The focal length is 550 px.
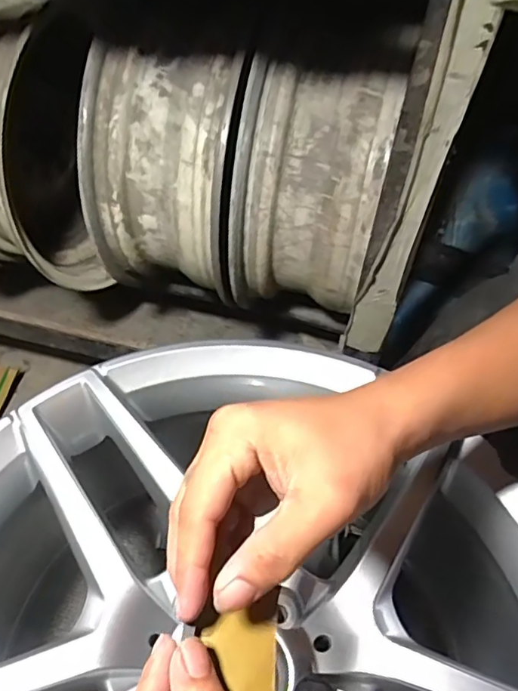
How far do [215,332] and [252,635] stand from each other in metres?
0.878

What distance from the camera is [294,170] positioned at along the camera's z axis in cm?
66.7

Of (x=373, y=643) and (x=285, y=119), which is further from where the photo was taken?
(x=285, y=119)

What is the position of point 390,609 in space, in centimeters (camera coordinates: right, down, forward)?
(9.0, 19.1, 36.9)

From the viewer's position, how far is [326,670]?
353 millimetres

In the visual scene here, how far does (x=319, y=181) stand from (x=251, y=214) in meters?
0.083

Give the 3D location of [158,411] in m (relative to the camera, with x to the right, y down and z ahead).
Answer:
(-0.091, 0.066, 0.472)

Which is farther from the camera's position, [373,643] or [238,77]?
[238,77]

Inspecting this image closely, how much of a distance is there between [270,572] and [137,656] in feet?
0.624

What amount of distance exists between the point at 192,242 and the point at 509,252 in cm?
41.0

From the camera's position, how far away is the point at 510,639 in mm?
531

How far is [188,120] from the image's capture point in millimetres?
661

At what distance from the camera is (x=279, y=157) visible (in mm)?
663

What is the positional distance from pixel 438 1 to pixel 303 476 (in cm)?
35.2

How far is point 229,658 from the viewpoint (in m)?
0.229

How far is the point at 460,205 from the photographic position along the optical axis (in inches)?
34.18

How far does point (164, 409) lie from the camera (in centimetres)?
47.3

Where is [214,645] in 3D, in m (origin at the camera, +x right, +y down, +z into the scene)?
(-0.021, 0.140, 0.230)

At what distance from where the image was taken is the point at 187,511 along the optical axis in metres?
0.233

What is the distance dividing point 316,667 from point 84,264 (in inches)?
29.16
